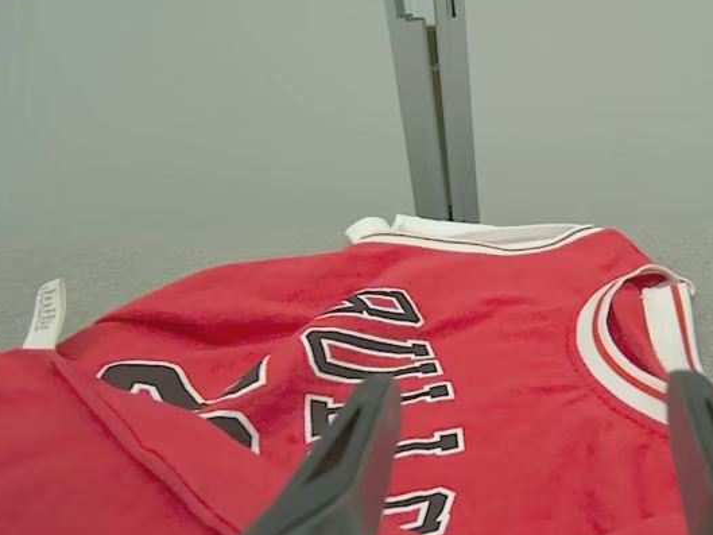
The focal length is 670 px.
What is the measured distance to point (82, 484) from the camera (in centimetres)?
25.2

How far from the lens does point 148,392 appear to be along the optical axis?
0.30 metres

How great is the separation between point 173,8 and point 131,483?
0.64 meters

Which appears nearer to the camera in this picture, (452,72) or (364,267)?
(364,267)

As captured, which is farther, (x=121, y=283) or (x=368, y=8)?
(x=368, y=8)

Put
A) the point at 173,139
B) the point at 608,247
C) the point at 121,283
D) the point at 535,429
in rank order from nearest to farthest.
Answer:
1. the point at 535,429
2. the point at 608,247
3. the point at 121,283
4. the point at 173,139

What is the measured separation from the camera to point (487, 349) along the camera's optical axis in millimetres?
305

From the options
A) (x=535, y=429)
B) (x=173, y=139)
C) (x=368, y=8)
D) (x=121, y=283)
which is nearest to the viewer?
(x=535, y=429)

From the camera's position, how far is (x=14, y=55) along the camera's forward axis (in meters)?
0.86

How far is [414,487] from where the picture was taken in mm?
241

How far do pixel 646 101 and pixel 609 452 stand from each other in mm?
540

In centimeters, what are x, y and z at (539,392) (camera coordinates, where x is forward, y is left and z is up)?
(26.9, -7.6, -5.2)

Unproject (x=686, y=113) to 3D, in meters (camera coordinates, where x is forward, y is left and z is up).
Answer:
(0.657, -0.338, 0.163)

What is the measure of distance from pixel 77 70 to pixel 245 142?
197 mm

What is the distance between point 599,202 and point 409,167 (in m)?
0.22

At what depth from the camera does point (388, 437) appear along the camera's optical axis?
0.10 metres

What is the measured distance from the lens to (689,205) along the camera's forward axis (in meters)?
0.69

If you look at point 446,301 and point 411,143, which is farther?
point 411,143

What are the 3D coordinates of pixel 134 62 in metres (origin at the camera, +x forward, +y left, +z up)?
(0.821, 0.235, 0.220)

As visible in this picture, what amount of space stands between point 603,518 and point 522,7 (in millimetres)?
584

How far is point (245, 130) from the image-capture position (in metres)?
0.82

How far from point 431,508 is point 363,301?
118 mm

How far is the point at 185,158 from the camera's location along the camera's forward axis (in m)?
0.86
